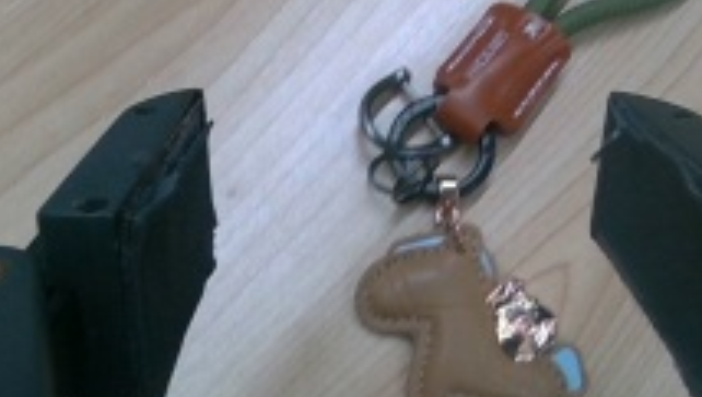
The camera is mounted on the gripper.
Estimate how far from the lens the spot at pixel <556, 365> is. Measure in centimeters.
The spot at pixel <556, 365> sits about 17.0cm away.

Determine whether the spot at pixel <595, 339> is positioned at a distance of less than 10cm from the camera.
no

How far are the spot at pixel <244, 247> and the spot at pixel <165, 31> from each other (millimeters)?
~67mm

